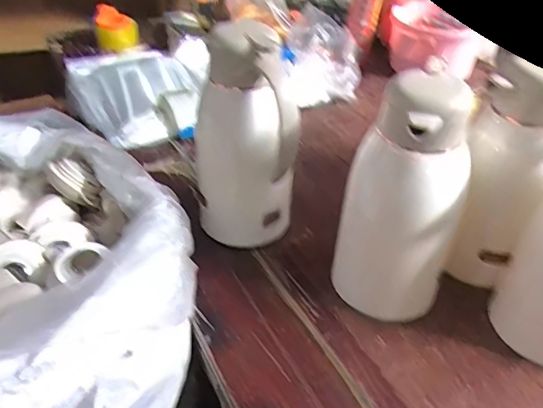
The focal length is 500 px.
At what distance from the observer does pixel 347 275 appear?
0.619 m

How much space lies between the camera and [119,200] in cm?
60.9

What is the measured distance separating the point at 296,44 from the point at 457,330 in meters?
0.739

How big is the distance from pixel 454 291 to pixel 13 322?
1.714ft

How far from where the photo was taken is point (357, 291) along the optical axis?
60.9 centimetres

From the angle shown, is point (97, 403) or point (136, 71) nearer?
point (97, 403)

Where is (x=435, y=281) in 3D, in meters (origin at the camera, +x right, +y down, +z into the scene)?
(0.198, 0.094, 0.600)

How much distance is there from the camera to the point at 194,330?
1.910 ft

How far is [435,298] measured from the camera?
65.3 cm

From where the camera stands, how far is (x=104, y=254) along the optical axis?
20.87 inches

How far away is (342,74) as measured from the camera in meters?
1.083

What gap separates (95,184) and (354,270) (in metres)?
0.354

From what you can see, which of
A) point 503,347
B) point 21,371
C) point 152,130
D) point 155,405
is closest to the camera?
point 21,371

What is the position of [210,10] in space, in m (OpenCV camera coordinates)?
(-0.158, -0.500, 1.283)

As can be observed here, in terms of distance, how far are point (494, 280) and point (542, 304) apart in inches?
3.10

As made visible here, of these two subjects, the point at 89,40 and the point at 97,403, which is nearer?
the point at 97,403

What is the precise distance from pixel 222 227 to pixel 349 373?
9.79 inches

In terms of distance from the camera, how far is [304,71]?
43.18 inches

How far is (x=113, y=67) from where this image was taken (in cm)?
103.9

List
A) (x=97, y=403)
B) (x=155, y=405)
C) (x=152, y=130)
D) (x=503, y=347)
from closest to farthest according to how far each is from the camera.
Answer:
(x=97, y=403)
(x=155, y=405)
(x=503, y=347)
(x=152, y=130)

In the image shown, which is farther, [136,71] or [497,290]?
[136,71]

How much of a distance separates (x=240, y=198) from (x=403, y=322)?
0.260 meters

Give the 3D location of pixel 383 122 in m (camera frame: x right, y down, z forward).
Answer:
(0.119, -0.087, 0.527)
